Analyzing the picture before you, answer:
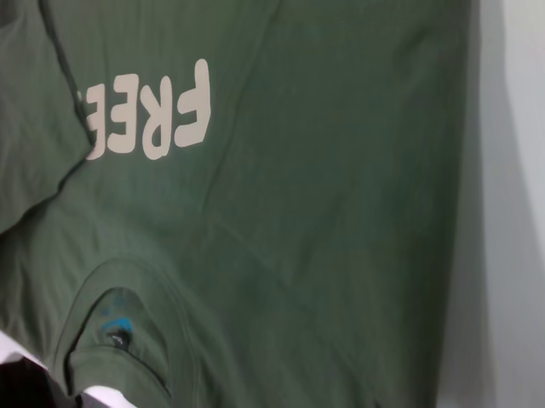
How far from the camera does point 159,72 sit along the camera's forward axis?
0.33 metres

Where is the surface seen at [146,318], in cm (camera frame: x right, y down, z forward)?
(-8.2, 7.1, 32.5)

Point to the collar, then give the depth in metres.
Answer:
(119, 331), 0.342 metres

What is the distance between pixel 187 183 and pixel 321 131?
0.10 meters

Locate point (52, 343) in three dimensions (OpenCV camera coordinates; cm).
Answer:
(-17.8, 10.9, 41.2)

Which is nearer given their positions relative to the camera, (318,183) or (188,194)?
(318,183)

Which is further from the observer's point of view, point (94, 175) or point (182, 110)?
point (94, 175)

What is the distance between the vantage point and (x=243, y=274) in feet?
0.89

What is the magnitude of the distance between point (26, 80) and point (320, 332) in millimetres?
375

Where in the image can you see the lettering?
[153,115]

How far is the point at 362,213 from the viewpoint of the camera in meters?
0.22

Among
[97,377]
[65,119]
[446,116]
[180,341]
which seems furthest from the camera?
[65,119]

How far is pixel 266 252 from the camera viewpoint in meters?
0.26

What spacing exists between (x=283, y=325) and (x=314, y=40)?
136 millimetres

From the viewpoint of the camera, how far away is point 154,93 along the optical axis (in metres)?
0.33

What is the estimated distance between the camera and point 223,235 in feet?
0.93

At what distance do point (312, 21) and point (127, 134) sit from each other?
0.547 ft

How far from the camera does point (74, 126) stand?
1.325ft

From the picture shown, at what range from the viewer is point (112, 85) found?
1.205 feet
